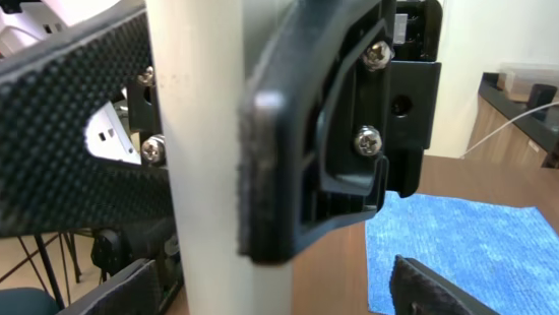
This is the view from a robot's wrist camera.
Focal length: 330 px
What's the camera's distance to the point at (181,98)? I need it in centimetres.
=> 6.1cm
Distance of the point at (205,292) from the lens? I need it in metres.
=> 0.076m
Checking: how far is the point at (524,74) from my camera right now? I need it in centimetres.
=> 132.0cm
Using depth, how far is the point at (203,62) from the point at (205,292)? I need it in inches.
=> 2.0in
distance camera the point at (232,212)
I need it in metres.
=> 0.068m
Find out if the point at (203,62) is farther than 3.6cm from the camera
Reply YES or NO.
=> YES
